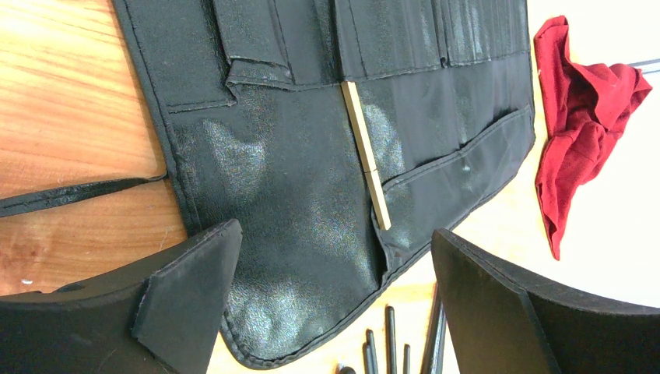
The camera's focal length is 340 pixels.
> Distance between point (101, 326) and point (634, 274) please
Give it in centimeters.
83.5 centimeters
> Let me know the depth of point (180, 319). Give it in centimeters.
9.3 centimeters
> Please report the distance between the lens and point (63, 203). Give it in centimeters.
11.0 centimeters
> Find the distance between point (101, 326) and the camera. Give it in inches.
2.4 inches
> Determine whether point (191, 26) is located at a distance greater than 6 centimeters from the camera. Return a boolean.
true
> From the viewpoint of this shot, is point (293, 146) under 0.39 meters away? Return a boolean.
true
